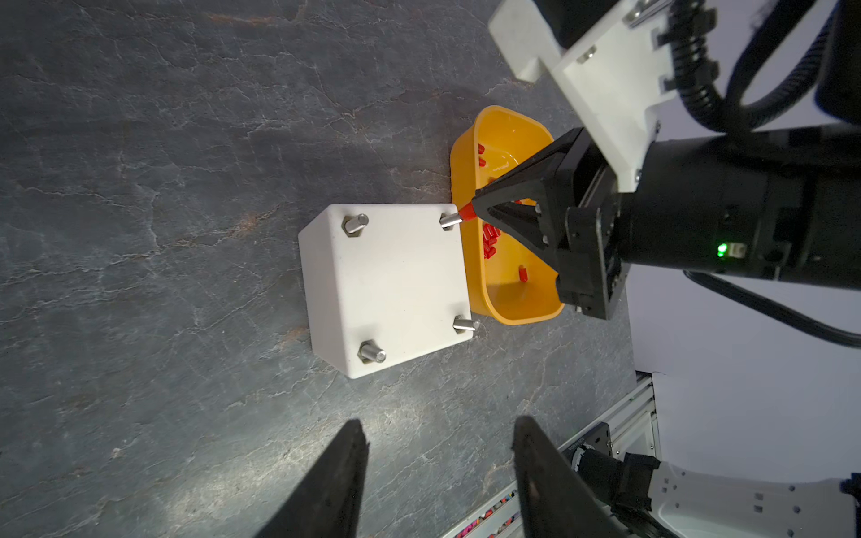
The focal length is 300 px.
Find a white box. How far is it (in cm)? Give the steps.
Pixel: (387, 294)
Opposite edges: (375, 204), (395, 364)
Span in pixels = √((395 − 375)² + (364 − 204)²) = 161 px
Real span ≈ 10.6 cm
Depth = focal length × real span / span in pixels = 300 × 10.6 / 161 = 19.8 cm
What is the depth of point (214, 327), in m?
0.243
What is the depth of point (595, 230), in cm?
11.6
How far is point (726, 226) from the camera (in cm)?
10.2
